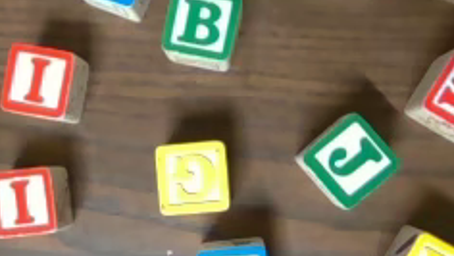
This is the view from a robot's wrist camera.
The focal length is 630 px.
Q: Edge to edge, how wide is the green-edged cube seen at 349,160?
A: 0.031 metres.
